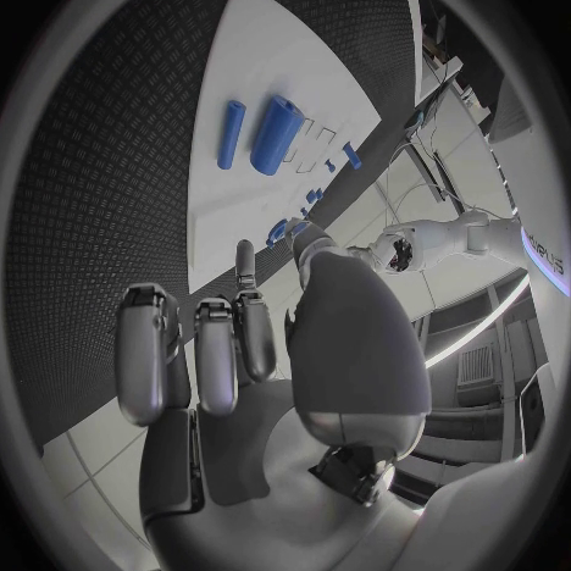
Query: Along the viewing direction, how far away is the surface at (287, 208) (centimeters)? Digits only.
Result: 36.2
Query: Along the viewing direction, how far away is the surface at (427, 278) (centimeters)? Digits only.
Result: 110.3
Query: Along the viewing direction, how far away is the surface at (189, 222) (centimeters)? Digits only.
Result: 17.2
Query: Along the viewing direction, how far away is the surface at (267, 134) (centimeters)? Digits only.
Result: 12.5
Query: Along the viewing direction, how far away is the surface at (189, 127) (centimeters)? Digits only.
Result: 9.2
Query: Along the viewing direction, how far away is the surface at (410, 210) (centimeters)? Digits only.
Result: 127.4
